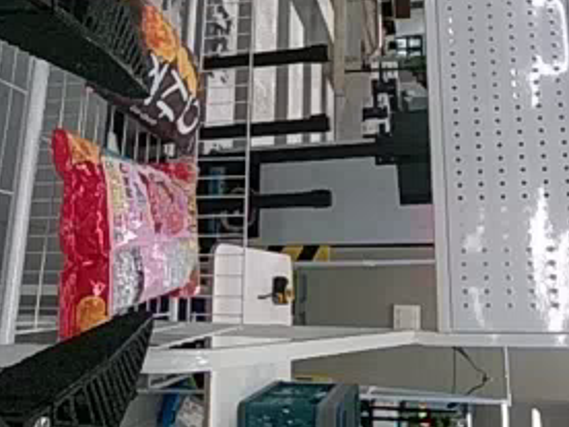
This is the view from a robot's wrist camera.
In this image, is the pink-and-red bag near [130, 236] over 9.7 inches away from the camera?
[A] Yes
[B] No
[A]
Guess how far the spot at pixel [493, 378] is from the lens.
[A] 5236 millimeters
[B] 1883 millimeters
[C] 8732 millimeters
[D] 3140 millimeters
[B]
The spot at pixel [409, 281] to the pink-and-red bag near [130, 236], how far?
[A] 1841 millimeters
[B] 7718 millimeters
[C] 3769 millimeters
[A]
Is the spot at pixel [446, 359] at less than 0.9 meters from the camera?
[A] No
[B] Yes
[A]
